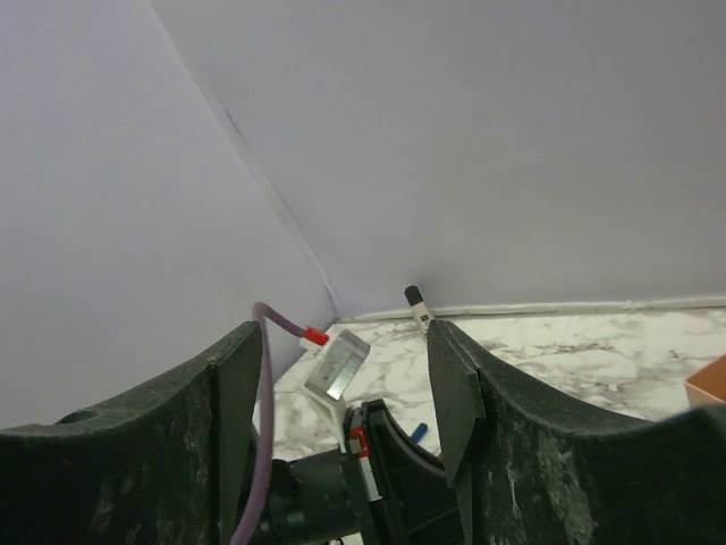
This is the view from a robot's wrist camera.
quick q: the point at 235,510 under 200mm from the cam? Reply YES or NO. YES
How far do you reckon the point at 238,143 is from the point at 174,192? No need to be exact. That's roughly 177mm.
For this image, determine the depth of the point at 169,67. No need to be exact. I'd estimate 801mm.
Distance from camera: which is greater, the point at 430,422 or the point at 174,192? The point at 174,192 is further.
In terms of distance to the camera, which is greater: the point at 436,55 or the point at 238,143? The point at 238,143 is farther.
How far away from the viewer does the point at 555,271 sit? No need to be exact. That's 677mm.
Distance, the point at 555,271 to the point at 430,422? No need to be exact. The distance is about 301mm.
